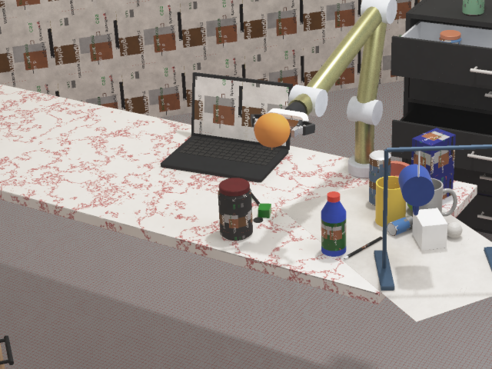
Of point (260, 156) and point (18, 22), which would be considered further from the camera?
point (18, 22)

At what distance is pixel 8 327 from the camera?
3.608 m

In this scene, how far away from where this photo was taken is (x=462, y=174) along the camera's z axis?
3985 mm

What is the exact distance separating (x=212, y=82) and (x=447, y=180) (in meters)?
0.742

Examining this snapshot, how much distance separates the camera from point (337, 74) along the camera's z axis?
8.690 feet

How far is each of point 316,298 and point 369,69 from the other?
3.699 ft

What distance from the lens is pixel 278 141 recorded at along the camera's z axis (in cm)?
240.0

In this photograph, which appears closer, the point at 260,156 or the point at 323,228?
the point at 323,228

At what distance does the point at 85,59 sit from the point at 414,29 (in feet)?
5.607

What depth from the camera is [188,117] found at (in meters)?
5.155

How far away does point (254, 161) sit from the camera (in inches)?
117.19

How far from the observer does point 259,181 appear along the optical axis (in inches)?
113.63

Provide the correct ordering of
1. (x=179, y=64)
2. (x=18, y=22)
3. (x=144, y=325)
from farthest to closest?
(x=179, y=64) → (x=18, y=22) → (x=144, y=325)

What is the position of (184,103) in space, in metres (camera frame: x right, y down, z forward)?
(-0.292, -0.383, 5.172)

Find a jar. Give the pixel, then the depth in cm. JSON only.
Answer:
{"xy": [235, 209], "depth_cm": 257.1}

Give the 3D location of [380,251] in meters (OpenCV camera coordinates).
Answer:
(0.310, 0.155, 2.516)

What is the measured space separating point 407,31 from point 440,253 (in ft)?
4.796

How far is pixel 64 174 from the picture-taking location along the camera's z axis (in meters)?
2.979
